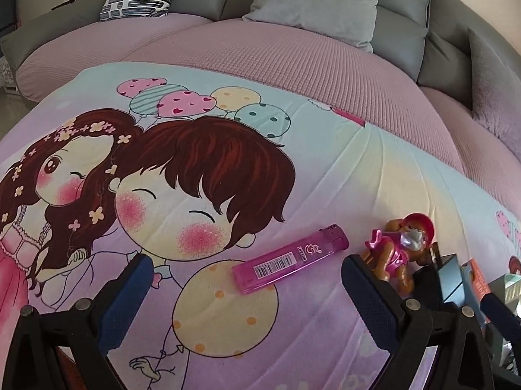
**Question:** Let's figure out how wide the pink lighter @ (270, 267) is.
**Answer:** 1.7 cm.

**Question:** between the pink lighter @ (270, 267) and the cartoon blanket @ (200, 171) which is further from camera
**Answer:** The cartoon blanket.

